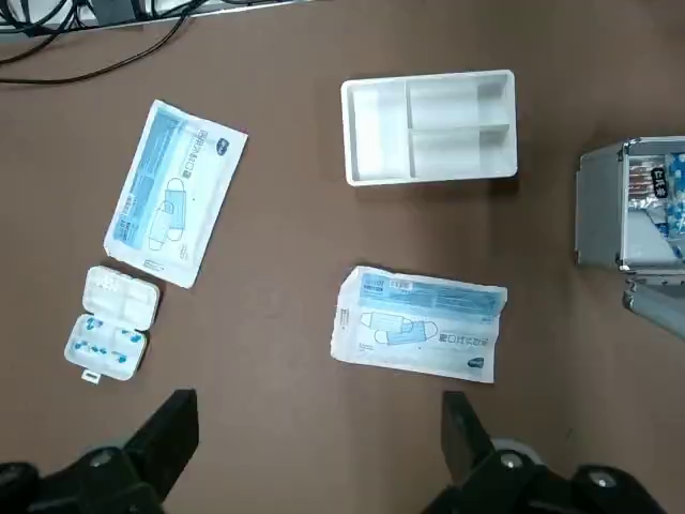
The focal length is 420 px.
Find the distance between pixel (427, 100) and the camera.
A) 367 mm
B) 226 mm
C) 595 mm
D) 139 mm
C)
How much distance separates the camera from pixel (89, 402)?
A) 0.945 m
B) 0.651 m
B)
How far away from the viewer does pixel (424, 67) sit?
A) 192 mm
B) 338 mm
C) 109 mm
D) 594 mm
D)
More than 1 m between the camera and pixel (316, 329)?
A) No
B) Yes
A)
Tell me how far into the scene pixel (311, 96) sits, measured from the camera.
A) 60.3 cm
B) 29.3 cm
A)
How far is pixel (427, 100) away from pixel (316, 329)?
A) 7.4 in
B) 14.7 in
B)
